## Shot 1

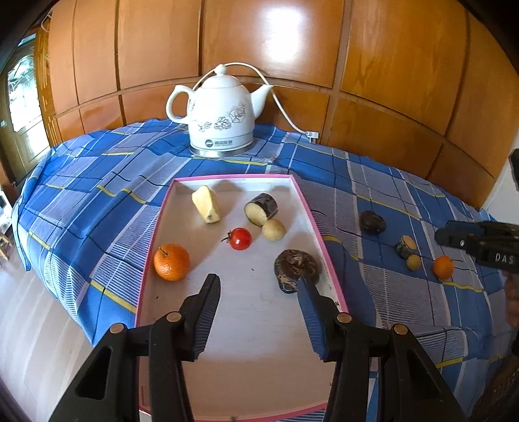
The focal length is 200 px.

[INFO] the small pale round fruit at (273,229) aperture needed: 2.7 cm.
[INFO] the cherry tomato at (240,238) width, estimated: 2.8 cm.
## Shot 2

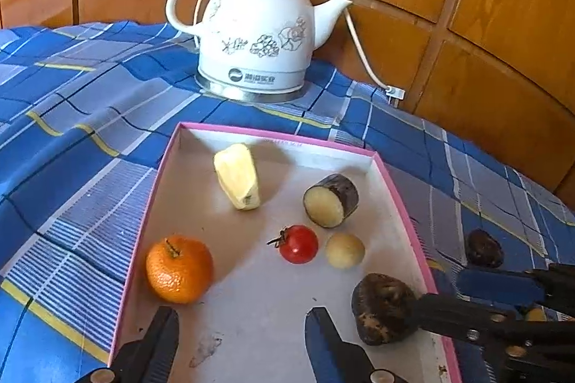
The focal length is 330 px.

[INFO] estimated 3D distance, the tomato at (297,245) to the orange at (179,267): 7.9 cm.
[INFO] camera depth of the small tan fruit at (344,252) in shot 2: 21.3 cm.
